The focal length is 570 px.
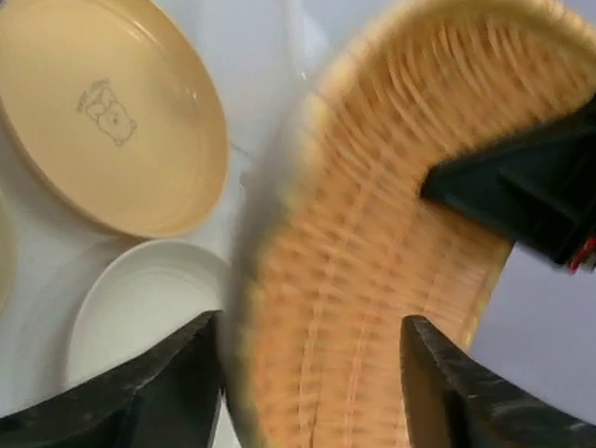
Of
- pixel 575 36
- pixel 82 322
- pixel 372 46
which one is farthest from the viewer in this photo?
pixel 82 322

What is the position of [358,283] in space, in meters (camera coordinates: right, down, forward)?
(0.023, 0.023, 0.212)

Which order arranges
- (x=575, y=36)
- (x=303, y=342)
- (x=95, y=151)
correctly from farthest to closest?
(x=95, y=151)
(x=575, y=36)
(x=303, y=342)

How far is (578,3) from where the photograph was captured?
2.407 feet

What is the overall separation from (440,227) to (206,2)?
1.357 ft

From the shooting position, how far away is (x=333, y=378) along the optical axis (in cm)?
20.2

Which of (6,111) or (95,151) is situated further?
(95,151)

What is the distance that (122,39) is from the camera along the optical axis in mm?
454

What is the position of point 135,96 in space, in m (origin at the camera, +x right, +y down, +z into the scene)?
(-0.125, -0.097, 0.450)

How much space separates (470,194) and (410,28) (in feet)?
0.26

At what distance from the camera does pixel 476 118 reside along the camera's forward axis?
22.3 cm

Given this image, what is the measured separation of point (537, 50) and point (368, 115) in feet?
0.26

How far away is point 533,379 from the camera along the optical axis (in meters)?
0.84

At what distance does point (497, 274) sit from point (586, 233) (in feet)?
0.14

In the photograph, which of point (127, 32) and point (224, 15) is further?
point (224, 15)

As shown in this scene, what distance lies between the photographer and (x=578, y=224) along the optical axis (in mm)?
243

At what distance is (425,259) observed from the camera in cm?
23.6

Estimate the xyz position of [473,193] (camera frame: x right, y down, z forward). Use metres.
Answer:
(0.072, -0.013, 0.230)

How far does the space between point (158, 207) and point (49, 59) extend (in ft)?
0.40

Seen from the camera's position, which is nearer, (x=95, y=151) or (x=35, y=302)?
(x=35, y=302)

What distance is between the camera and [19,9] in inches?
14.95

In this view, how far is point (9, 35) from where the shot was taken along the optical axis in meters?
0.37

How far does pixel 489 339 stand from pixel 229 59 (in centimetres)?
58.8
